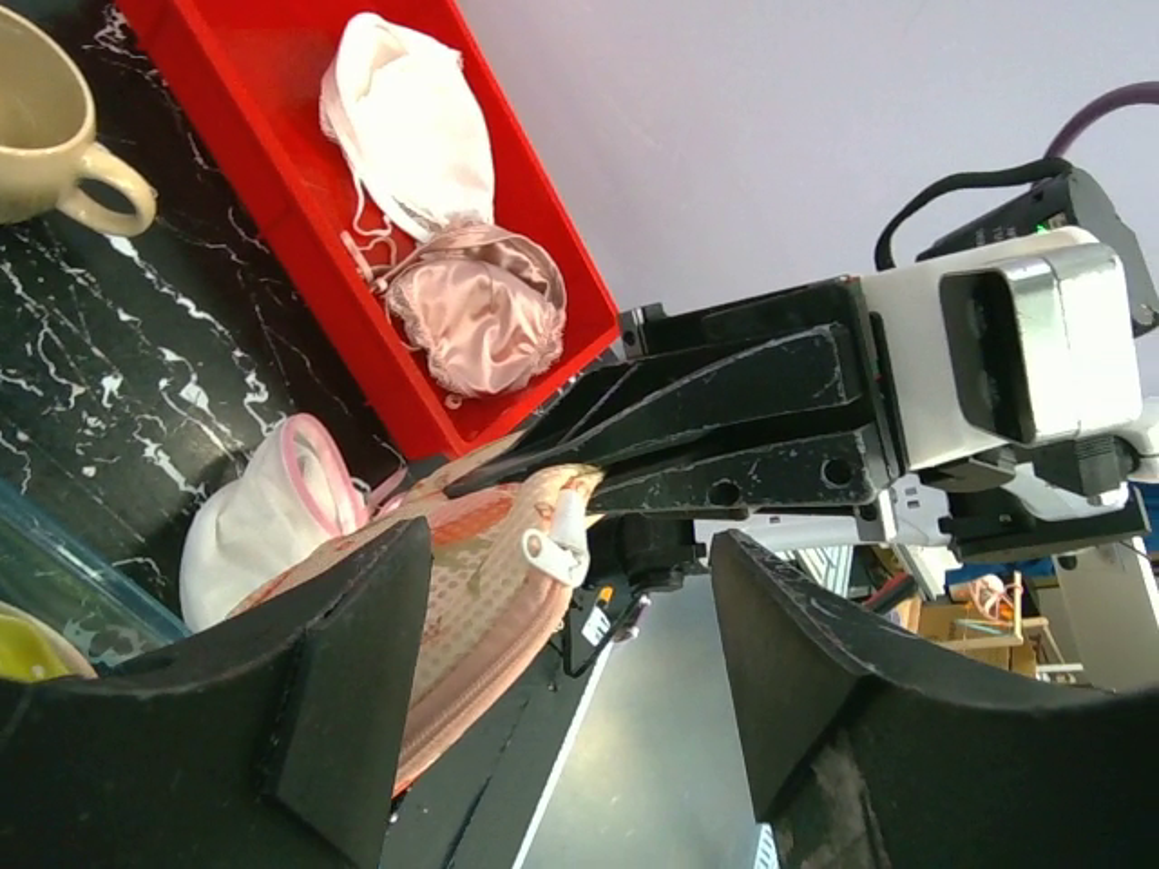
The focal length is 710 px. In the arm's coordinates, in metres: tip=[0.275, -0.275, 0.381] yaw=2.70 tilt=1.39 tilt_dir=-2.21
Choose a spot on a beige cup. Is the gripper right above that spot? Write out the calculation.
Beige cup: at (49, 152)
Going straight down, the gripper lands at: (486, 555)
Offset right in the picture ≈ -0.095 m
Offset up in the picture ≈ 0.232 m
Picture right, in the arm's axes = (cos(yaw), sin(yaw)) = (cos(2.70), sin(2.70)) = (-0.904, 0.427)
Picture up, in the arm's axes = (-sin(yaw), cos(yaw)) = (-0.427, -0.904)
Move = offset right * picture right + offset up * picture up = -0.095 * (-0.904, 0.427) + 0.232 * (-0.427, -0.904) = (-0.013, -0.250) m
New position = tip + move = (0.275, -0.275) + (-0.013, -0.250) = (0.262, -0.525) m
Length of the move = sqrt((-0.013)^2 + (-0.250)^2) = 0.250 m
Lined up (within 0.02 m)? 0.250 >= 0.02, so no
